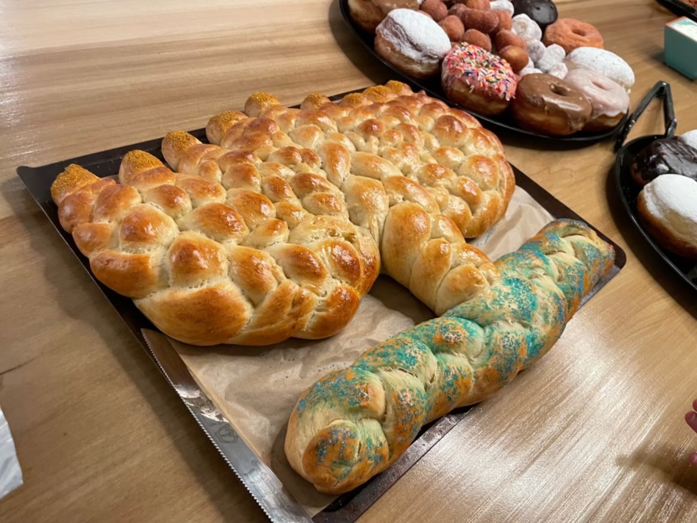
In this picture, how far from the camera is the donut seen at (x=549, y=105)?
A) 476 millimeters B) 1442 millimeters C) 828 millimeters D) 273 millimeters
C

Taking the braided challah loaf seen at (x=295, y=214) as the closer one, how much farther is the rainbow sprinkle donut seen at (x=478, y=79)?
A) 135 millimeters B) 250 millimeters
B

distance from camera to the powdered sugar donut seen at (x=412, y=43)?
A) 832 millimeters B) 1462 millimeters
A

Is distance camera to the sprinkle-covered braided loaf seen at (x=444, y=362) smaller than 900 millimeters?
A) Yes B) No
A

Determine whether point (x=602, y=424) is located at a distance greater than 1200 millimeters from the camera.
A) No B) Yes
A

